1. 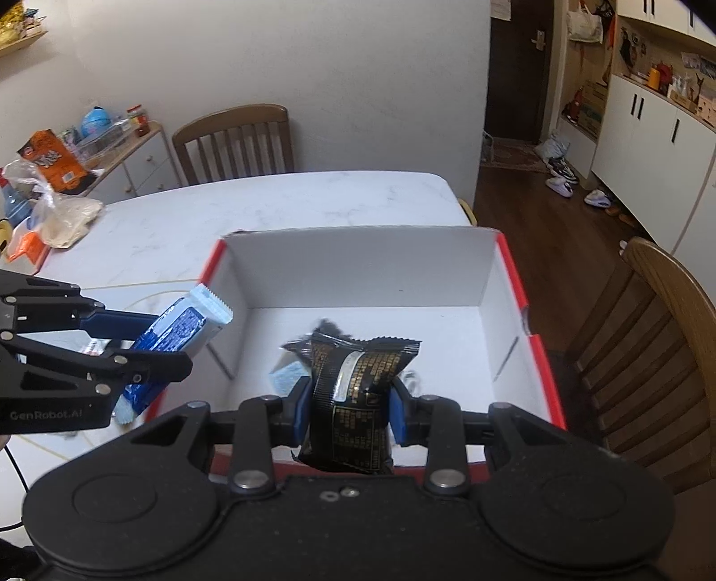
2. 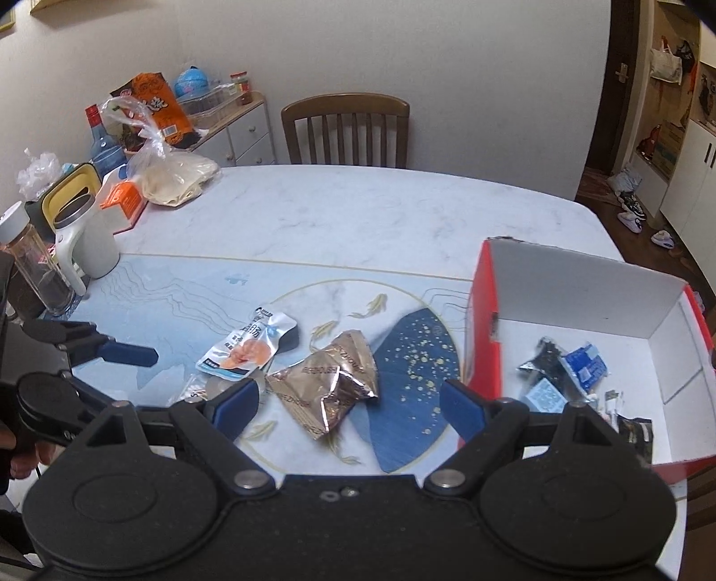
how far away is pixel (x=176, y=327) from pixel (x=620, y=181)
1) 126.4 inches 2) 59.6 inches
1) 126.4 inches
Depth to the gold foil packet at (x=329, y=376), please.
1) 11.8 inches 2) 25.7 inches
1) 11.8 inches
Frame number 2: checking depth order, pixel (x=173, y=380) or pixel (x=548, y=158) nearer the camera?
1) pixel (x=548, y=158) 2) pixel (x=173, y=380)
2) pixel (x=173, y=380)
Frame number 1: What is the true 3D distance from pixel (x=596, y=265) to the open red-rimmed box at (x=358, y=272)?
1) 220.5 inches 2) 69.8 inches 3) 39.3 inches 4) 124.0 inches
2) 69.8 inches
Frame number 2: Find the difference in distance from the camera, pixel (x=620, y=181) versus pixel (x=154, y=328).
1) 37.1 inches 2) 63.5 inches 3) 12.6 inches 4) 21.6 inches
2) 63.5 inches
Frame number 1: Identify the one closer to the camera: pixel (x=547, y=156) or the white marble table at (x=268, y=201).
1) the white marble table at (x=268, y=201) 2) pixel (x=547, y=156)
1) the white marble table at (x=268, y=201)
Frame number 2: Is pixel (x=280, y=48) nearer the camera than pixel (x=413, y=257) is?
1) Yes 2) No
2) No
